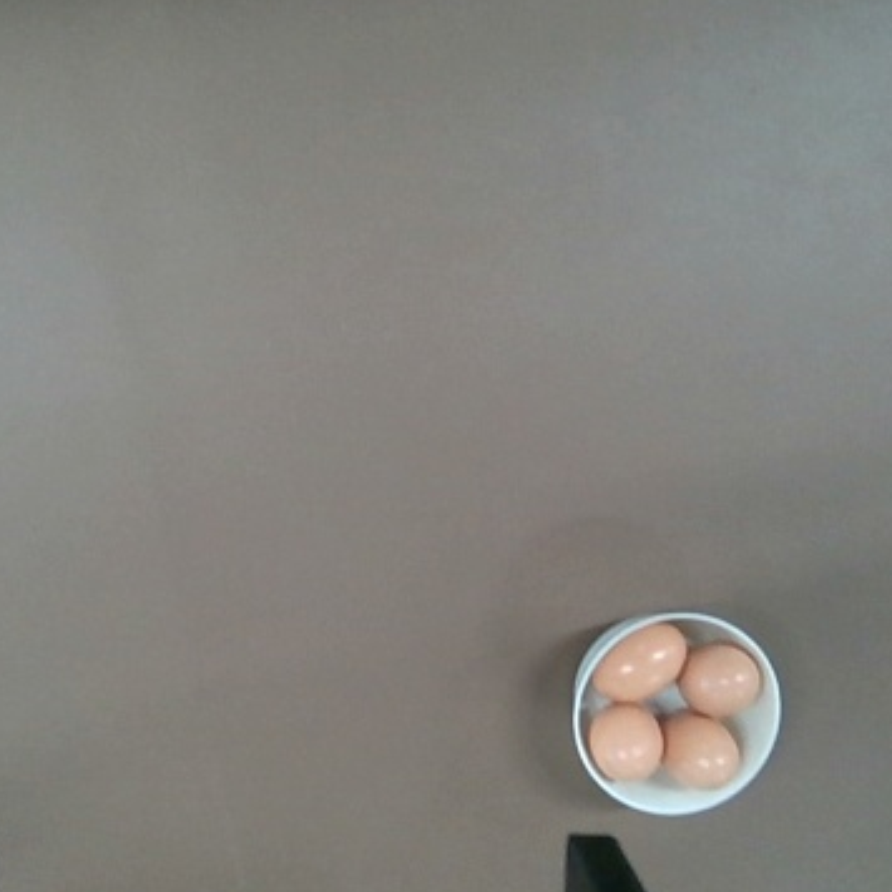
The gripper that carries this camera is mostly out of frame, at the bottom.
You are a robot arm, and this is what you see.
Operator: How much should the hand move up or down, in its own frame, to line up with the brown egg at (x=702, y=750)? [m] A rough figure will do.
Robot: Down: 0.12 meters.
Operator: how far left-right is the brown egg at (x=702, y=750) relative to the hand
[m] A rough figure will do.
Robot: Right: 0.21 meters.
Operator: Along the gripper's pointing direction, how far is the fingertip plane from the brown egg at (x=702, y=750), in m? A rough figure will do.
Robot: Around 0.36 meters.
